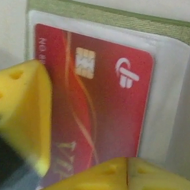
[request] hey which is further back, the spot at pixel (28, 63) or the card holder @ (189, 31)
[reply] spot at pixel (28, 63)
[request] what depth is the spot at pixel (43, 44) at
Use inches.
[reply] 4.7
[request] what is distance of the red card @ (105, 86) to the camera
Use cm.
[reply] 10.5
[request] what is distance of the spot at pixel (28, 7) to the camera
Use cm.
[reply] 11.8
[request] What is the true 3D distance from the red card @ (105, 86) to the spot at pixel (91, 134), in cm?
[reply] 2.7
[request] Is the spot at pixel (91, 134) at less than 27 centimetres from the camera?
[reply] Yes.
